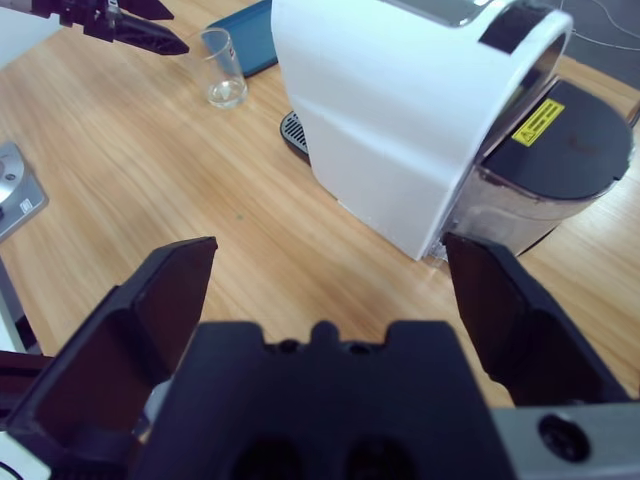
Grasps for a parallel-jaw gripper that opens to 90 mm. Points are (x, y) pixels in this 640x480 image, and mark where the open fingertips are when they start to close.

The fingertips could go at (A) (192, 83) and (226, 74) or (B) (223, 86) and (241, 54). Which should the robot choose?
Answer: B

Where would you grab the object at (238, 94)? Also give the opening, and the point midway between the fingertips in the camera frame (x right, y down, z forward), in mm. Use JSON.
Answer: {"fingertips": [[190, 83], [246, 61]], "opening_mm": 86, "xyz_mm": [-156, -259, 423]}

